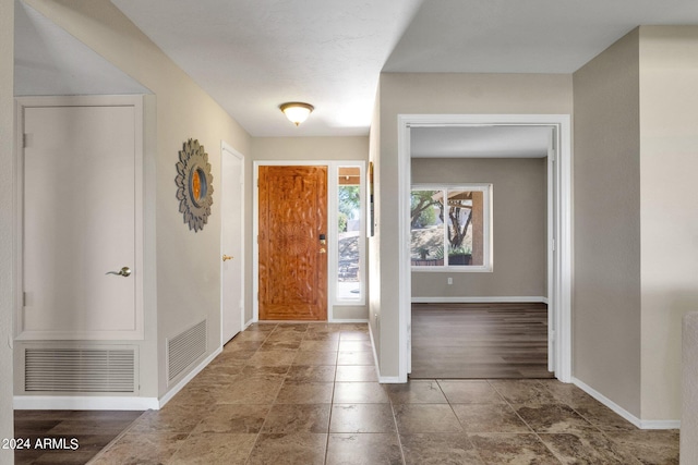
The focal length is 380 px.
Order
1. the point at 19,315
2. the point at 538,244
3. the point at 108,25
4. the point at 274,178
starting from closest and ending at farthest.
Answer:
1. the point at 108,25
2. the point at 19,315
3. the point at 274,178
4. the point at 538,244

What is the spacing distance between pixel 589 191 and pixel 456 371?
1758 mm

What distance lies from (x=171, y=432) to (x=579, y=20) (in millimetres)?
3440

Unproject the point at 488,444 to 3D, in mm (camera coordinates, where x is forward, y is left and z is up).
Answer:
(2066, -766, -1171)

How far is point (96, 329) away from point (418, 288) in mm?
4837

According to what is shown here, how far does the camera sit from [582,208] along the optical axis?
2.80 m

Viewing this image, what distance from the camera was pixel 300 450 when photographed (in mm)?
2023

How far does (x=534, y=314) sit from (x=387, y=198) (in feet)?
12.3

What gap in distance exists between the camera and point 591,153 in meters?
2.70

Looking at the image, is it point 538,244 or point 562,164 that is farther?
point 538,244

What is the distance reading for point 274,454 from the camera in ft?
6.51

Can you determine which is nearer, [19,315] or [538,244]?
[19,315]

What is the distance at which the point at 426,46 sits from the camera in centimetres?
253

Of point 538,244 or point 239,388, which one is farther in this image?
point 538,244

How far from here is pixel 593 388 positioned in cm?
268

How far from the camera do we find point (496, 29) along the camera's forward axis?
2336 millimetres

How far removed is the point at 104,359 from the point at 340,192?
3.22 meters

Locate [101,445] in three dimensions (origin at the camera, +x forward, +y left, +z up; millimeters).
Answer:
(2098, 1381, -1195)

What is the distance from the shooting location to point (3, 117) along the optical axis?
1.40m

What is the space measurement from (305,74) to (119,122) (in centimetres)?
139

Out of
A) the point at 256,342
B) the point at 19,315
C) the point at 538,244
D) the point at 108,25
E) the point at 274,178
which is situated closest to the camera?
the point at 108,25

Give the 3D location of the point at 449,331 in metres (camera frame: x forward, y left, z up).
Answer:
(4.50, -1.21, -1.19)

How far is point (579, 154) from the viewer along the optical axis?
2846 mm
